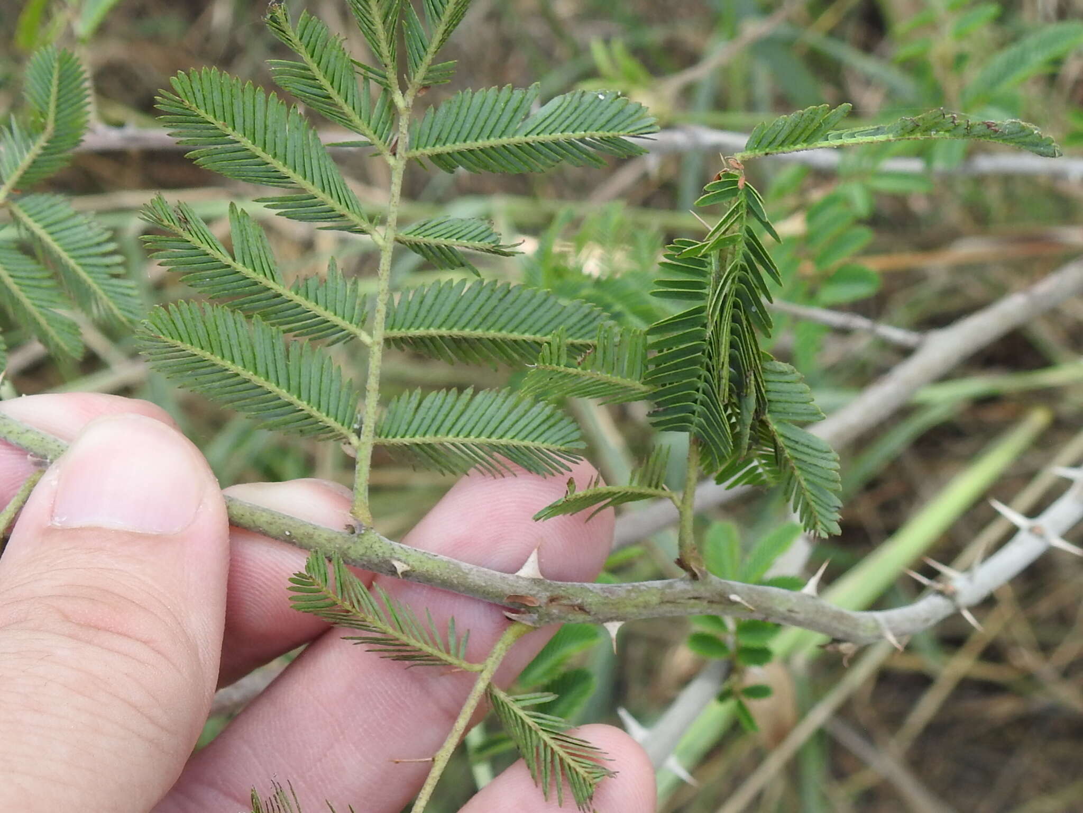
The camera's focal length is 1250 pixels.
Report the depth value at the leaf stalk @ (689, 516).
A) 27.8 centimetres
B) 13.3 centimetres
B)
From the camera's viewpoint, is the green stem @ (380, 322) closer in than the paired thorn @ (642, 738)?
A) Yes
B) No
A)
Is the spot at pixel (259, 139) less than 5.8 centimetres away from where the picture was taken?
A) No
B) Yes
A)
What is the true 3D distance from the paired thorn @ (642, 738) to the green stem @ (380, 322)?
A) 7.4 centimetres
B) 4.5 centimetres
A)
